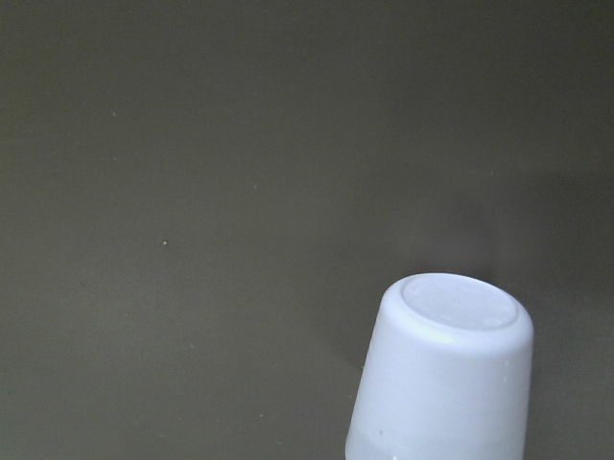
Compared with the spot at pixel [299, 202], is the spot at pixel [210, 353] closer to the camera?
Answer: no
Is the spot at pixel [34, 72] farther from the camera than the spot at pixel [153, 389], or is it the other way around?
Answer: the spot at pixel [153, 389]
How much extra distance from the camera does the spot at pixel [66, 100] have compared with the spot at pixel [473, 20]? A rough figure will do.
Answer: ~50 millimeters
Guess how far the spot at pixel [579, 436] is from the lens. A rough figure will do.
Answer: ~224 millimeters
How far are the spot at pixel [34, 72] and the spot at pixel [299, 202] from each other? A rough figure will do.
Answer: ~134 millimeters
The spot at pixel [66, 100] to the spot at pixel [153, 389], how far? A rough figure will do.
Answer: ~179 millimeters
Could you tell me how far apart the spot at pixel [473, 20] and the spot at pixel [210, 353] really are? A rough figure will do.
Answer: ~209 millimeters
